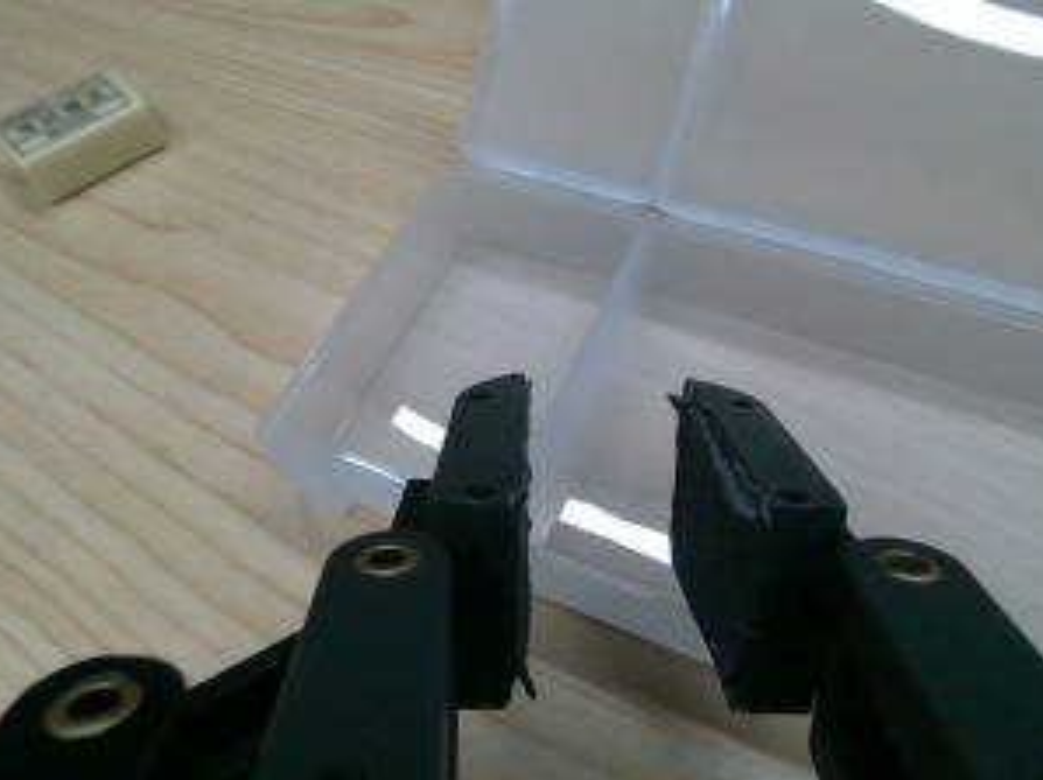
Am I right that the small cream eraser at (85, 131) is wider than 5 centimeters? no
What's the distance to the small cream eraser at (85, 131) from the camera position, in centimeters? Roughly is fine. The small cream eraser at (85, 131) sits about 18 centimeters away.
